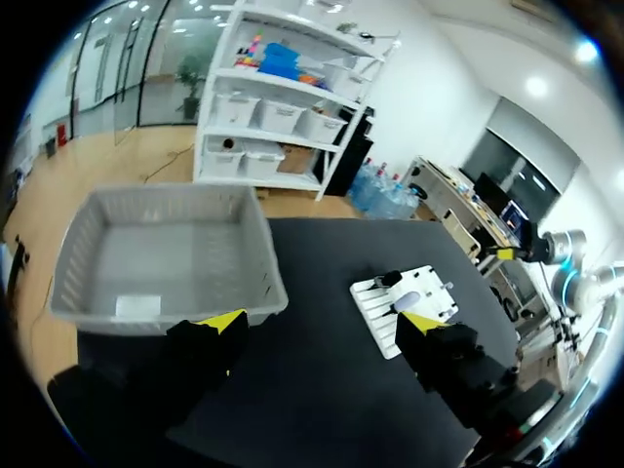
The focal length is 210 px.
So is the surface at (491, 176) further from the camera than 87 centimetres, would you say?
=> Yep.
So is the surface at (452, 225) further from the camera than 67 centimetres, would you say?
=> Yep.
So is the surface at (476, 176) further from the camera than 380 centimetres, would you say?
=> Nope.
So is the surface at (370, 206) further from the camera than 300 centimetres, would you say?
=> Nope.
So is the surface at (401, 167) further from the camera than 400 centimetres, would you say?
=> Nope.
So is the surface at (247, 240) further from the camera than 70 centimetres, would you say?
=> Nope.
